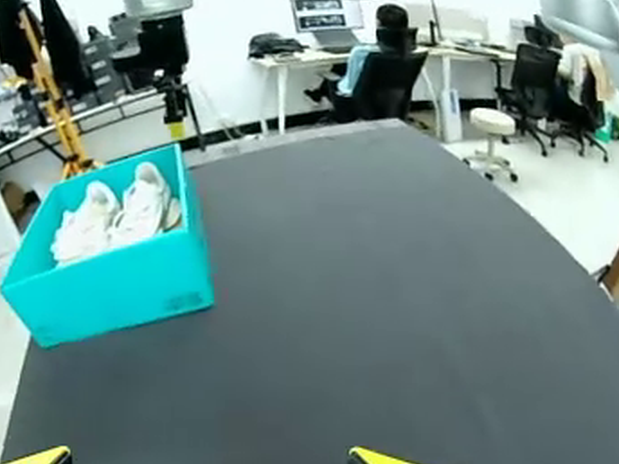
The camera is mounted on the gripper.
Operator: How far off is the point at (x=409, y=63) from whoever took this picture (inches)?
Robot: 82
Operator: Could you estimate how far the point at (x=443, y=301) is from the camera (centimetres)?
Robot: 53
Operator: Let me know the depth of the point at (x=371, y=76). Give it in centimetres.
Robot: 211
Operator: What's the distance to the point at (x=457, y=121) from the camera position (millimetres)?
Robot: 2984
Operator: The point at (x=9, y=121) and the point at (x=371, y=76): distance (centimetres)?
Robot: 272
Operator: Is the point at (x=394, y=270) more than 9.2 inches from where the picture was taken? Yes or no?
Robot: yes
